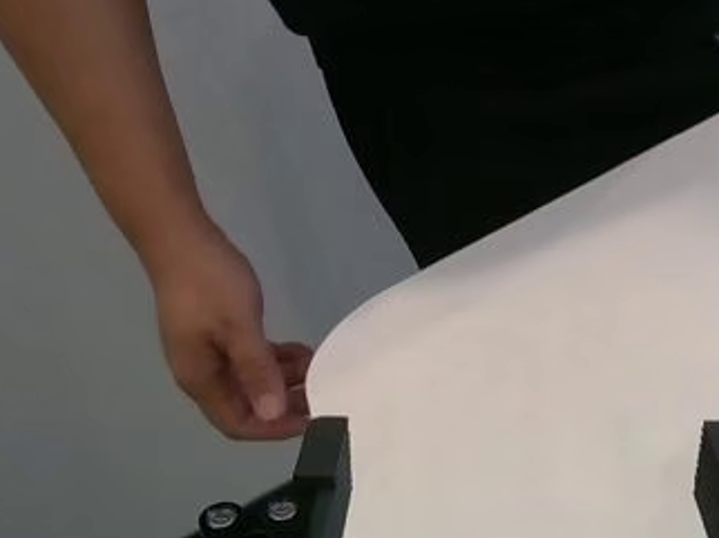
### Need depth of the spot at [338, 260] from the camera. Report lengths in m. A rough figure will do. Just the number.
1.40

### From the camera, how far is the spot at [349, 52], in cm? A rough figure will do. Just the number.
51

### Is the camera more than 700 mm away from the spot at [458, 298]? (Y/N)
N

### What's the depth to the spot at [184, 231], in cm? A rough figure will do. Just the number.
47

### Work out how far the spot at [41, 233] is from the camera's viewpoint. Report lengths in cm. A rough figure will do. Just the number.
128

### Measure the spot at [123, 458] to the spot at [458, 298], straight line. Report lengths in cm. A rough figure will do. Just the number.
119

